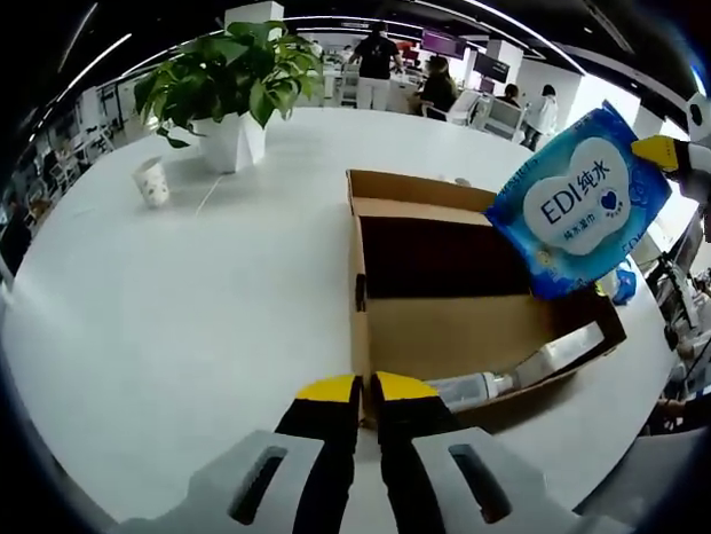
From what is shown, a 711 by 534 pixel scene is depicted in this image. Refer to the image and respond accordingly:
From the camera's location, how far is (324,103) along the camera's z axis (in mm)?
2647

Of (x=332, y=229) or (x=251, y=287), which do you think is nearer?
(x=251, y=287)

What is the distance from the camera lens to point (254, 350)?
0.670 feet

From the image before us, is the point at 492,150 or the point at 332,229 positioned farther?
the point at 492,150

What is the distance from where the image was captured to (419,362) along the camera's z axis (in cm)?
20.4

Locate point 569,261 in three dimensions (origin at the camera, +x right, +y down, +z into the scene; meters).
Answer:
(0.174, -0.004, 0.140)

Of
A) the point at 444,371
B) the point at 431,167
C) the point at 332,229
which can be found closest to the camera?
the point at 444,371

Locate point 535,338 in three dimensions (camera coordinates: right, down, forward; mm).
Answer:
(214, 87, 222)

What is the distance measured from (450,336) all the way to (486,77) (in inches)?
162.98

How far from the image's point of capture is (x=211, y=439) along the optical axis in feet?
0.46

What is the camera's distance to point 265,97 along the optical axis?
267 mm

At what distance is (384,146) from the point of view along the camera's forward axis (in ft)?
1.77

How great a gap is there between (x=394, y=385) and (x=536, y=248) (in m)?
0.16

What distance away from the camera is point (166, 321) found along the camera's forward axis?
0.21 metres

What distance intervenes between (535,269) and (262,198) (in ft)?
1.23

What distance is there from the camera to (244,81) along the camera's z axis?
0.27 meters

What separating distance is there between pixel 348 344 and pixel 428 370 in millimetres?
78

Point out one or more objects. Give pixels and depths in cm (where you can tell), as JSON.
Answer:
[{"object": "clear bottle", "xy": [497, 384]}, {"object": "paper cup", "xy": [150, 181]}, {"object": "open brown cardboard shoe box", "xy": [451, 327], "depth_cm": 23.0}, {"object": "white table", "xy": [188, 304], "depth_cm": 22.5}, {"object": "potted plant", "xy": [228, 92], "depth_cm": 26.8}]
